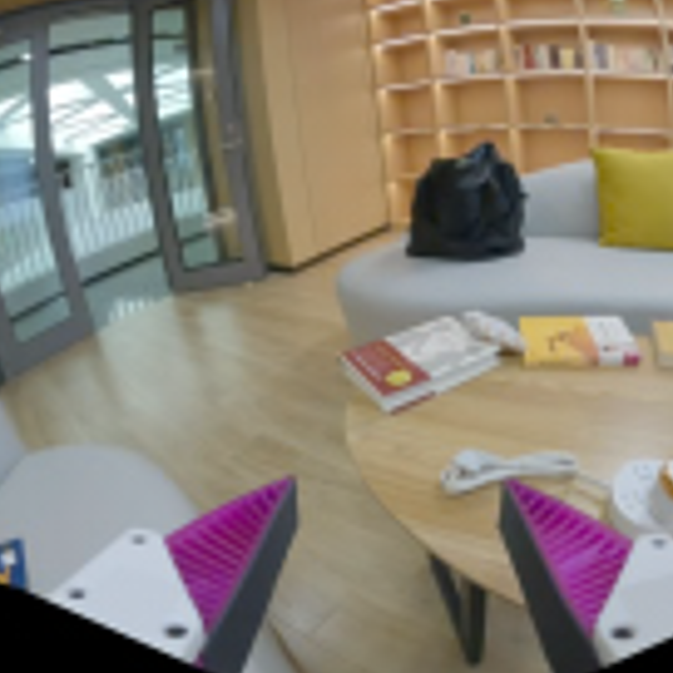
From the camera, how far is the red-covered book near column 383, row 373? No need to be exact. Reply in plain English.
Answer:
The camera is 63 centimetres from the red-covered book near column 383, row 373.
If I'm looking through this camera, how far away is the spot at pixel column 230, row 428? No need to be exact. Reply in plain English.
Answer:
I'd say 139 centimetres.
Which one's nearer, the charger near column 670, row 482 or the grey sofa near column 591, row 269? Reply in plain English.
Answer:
The charger is closest.
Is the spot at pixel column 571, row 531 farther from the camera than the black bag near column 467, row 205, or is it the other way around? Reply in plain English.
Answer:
The black bag near column 467, row 205 is the farther one.
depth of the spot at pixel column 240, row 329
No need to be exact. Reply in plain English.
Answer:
Looks like 207 centimetres.
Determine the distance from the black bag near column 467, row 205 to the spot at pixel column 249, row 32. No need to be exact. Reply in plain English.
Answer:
About 191 centimetres.
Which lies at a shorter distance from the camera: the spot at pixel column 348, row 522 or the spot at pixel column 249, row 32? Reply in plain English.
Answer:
The spot at pixel column 348, row 522 is nearer the lens.
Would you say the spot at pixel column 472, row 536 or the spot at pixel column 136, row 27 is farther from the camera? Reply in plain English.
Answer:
Probably the spot at pixel column 136, row 27.
